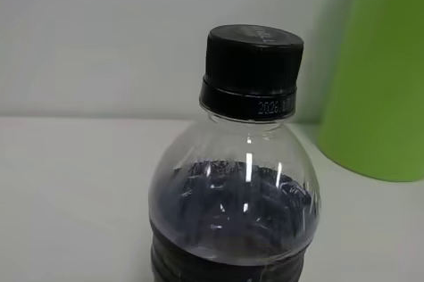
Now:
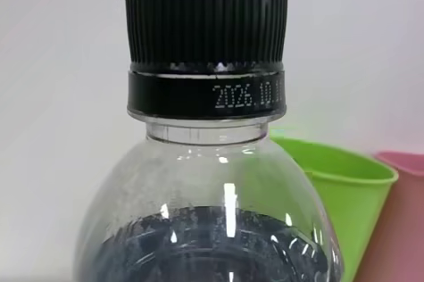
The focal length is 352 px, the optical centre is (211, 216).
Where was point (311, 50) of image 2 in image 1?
out of view
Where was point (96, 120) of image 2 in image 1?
out of view
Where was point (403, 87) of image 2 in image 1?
out of view
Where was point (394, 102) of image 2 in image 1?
out of view
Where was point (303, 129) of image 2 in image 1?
out of view
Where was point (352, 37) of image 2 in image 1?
out of view
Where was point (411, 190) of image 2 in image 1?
out of view
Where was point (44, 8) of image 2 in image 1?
out of view
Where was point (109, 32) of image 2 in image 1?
out of view
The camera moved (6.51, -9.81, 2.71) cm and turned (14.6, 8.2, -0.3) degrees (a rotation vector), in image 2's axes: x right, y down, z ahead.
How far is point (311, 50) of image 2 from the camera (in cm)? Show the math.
Match in image 1: out of view, so can't triangulate
Depth ≈ 41.0 cm
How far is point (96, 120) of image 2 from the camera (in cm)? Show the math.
Match in image 1: out of view, so can't triangulate
Depth ≈ 39.4 cm
